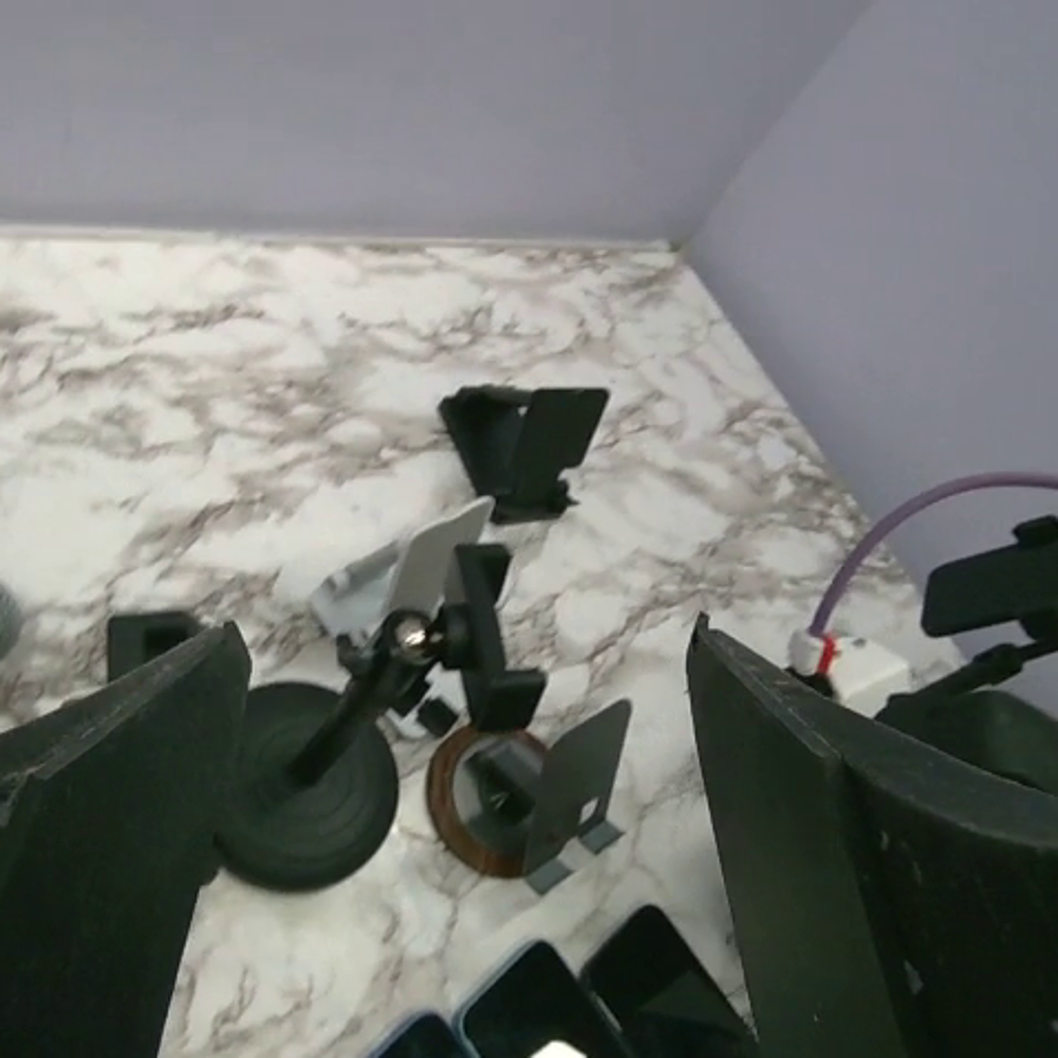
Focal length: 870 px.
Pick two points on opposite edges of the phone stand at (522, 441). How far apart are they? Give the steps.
Actual size ≈ 10.0 cm
Edges: (521, 521), (523, 391)
Size in pixels = √((523 − 521)² + (521 − 391)²) = 130 px
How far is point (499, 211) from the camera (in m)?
0.808
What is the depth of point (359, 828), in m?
0.455
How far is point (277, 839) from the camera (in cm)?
43.2
